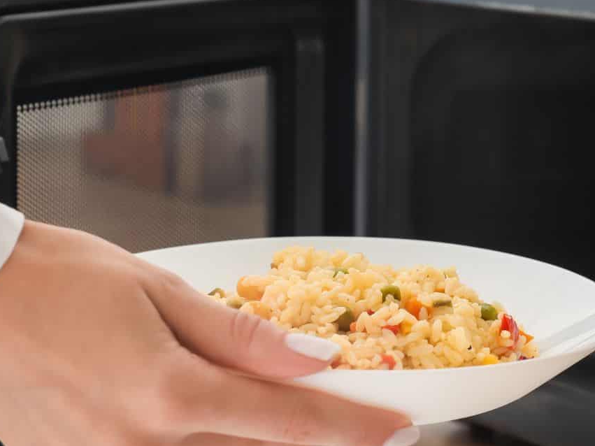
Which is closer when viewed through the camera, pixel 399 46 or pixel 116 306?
pixel 116 306

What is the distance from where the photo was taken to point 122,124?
0.80m

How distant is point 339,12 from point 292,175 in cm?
12

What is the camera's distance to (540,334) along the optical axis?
0.63 metres

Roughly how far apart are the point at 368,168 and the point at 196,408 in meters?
0.43

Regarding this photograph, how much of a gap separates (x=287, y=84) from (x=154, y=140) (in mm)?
108

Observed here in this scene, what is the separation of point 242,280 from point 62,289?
0.43ft

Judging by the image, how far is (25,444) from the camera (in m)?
0.53

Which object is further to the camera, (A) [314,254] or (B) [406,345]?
(A) [314,254]

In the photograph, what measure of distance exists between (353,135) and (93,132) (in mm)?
204

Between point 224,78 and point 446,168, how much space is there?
7.0 inches

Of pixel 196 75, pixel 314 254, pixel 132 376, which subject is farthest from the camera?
pixel 196 75

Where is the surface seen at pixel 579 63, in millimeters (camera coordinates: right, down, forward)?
(209, -118, 953)

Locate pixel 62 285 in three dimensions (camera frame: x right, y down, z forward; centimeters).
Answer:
(-9, 2, 50)

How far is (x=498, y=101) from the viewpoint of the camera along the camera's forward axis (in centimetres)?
93

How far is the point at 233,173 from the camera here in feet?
2.86

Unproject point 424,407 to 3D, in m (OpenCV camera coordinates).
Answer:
(0.05, 0.07, 0.52)

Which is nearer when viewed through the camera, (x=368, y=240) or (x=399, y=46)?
(x=368, y=240)

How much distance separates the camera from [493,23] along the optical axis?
35.6 inches

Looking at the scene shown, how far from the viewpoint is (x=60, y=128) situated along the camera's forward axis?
2.48ft

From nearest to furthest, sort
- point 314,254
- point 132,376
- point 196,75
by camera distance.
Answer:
point 132,376 → point 314,254 → point 196,75

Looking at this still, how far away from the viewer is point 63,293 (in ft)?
1.64

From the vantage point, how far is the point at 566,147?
0.96 meters
